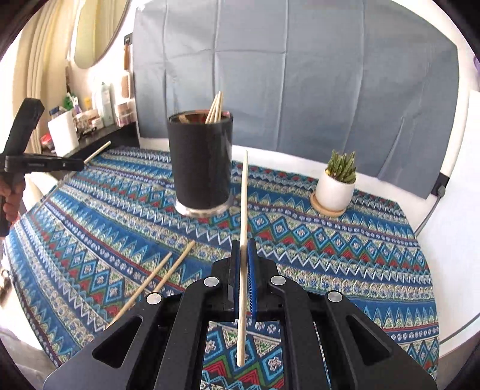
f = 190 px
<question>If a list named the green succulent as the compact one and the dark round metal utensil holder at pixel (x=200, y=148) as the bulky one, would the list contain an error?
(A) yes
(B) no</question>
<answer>(B)</answer>
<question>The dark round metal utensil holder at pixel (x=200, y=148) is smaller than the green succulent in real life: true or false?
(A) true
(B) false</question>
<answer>(B)</answer>
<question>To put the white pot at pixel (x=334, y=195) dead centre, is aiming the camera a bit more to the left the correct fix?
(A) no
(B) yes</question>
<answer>(A)</answer>
